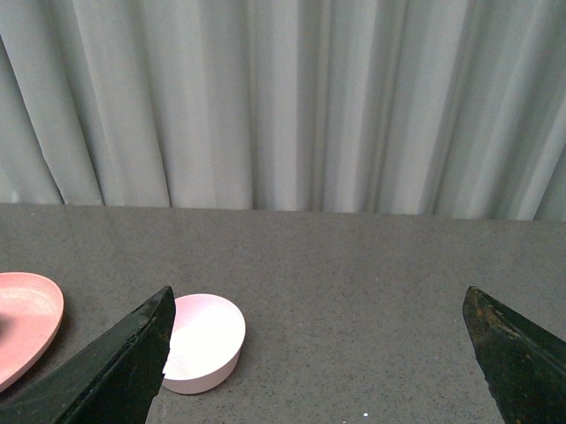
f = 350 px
How far from the camera would you say point 164,191 is?
~0.737 meters

does the bowl at 208,341 sit closer to the lens than point 174,279 does
True or false?
true

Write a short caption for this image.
Two pink dishes on a grey tabletop

Which sits closer to the camera, point 523,256 or point 518,206, in this frame?
point 523,256

Does point 485,309 appear closer to the camera than point 94,286 in this picture? True or false?
true

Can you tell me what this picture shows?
A dark grey surface in front of a pale curtain holds a light pink bowl and, at the left edge, a salmon-pink dish, with the dark gripper jaws showing at the bottom.

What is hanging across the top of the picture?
A pale grey curtain

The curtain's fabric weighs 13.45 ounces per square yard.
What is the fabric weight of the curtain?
13.45 ounces per square yard

